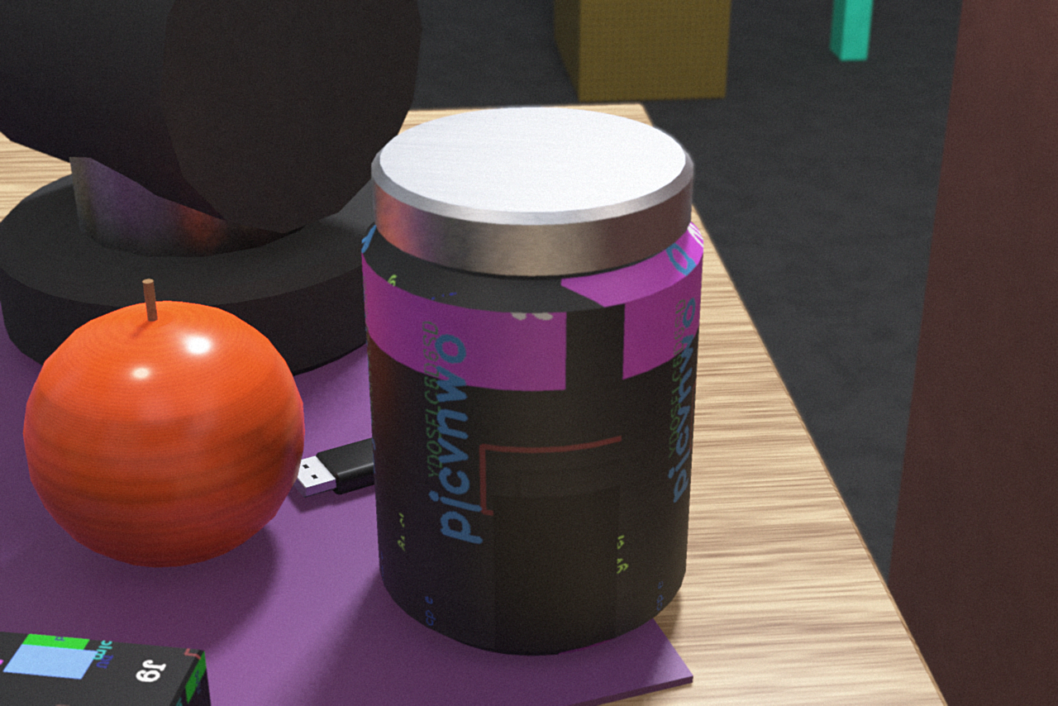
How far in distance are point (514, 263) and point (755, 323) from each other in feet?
7.000

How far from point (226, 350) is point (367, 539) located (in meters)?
0.066

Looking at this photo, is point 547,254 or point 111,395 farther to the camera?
point 111,395

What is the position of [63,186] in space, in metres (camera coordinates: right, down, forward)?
(-0.162, -0.058, 0.529)

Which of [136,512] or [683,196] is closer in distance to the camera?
[683,196]

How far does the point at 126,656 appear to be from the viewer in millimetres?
309

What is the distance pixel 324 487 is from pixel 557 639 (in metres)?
0.096

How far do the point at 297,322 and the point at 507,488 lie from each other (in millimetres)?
159

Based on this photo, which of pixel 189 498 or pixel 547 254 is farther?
pixel 189 498

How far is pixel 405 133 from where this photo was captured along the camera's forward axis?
1.133 ft

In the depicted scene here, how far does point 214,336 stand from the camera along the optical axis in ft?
1.206

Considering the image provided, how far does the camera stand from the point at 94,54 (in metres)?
0.429

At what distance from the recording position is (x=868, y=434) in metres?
2.099

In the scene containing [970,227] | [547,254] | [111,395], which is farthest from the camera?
[970,227]

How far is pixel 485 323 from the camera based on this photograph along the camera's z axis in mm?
310

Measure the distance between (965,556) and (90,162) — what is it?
0.486 m

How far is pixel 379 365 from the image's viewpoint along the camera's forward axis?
0.336 metres

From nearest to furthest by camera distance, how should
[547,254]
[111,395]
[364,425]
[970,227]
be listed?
[547,254] → [111,395] → [364,425] → [970,227]

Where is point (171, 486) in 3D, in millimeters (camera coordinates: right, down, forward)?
(-83, 31, 353)

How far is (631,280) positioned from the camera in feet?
1.033

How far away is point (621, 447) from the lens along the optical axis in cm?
32.8

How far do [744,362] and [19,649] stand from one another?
25.6 centimetres

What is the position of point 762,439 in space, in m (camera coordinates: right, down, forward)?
(0.069, 0.025, 0.447)
